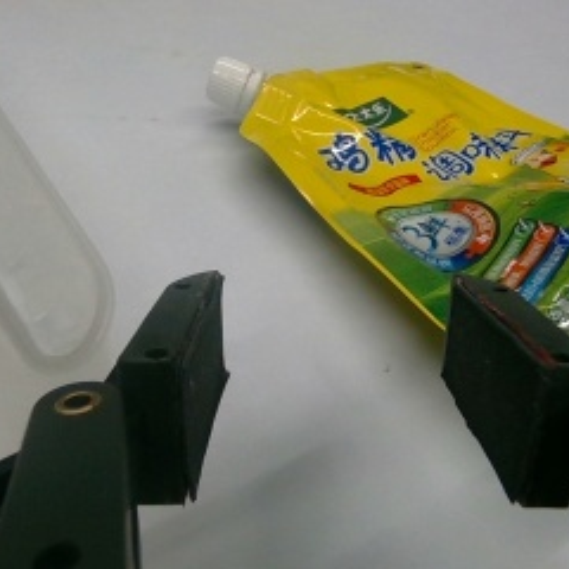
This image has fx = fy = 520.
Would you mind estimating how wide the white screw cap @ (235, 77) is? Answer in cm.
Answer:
~2.1 cm
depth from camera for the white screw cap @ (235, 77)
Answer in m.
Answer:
~0.214 m
